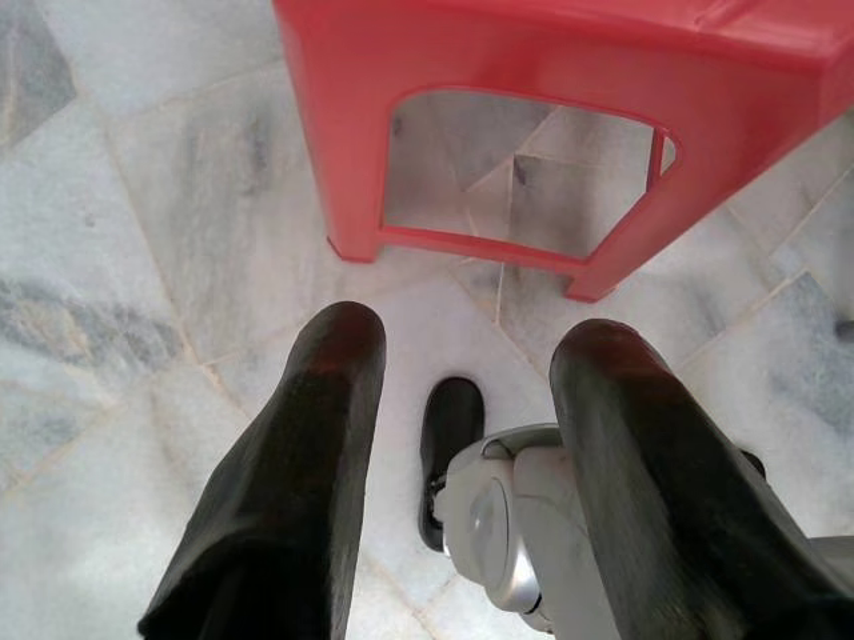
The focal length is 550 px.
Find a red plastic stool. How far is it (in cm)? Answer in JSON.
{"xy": [734, 79], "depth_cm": 22.2}
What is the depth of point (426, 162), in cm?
66.2
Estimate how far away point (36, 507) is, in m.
0.635
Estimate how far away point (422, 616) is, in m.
0.629
